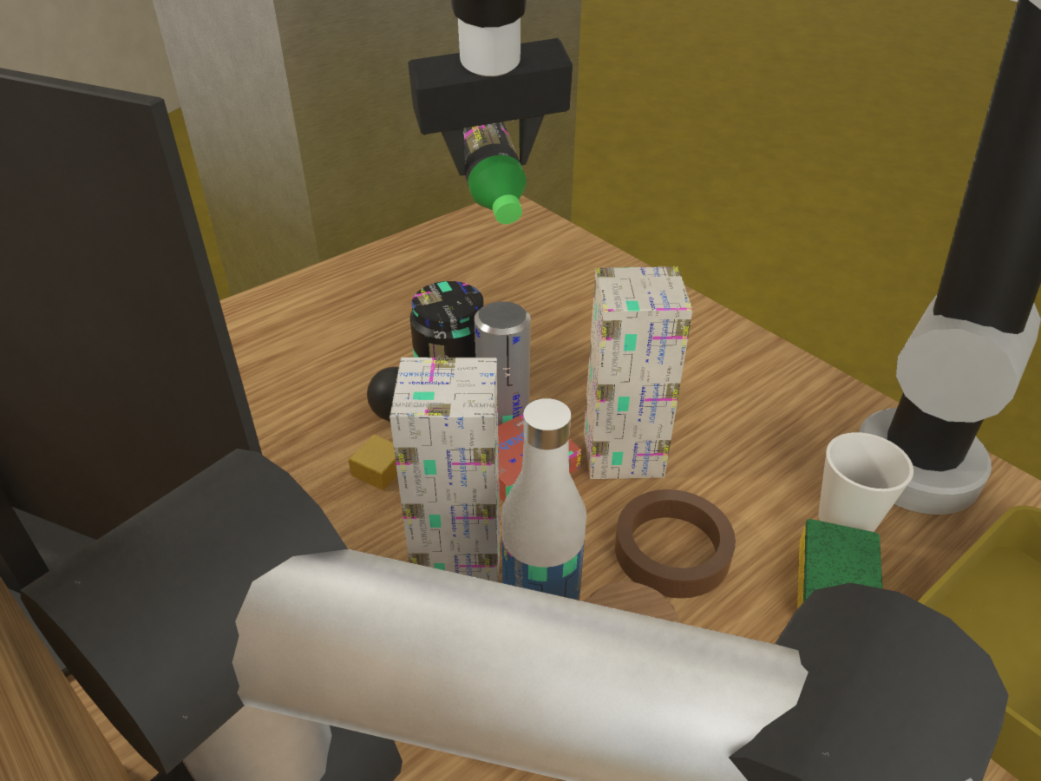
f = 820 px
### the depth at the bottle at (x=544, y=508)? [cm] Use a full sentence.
The camera is separated from the bottle at (x=544, y=508) by 54.8 cm.

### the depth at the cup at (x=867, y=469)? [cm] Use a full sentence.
The camera is separated from the cup at (x=867, y=469) by 74.9 cm.

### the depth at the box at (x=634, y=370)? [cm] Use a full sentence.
The camera is separated from the box at (x=634, y=370) by 70.9 cm.

